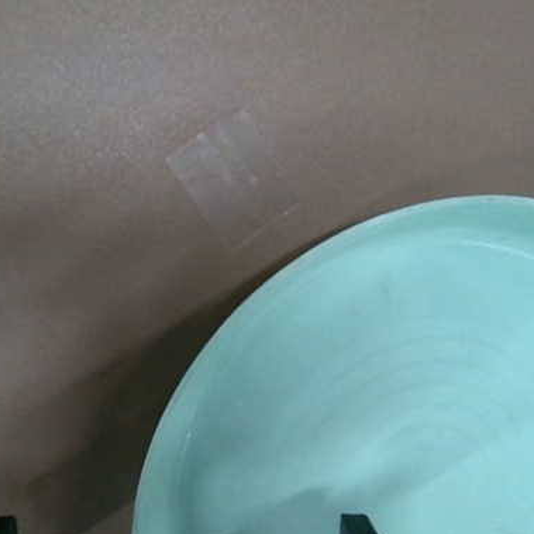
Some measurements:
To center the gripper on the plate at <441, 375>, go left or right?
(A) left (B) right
B
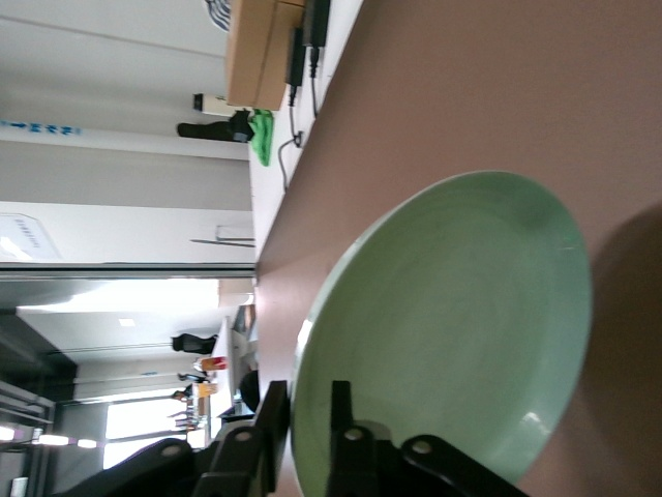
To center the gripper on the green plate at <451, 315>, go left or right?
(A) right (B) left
A
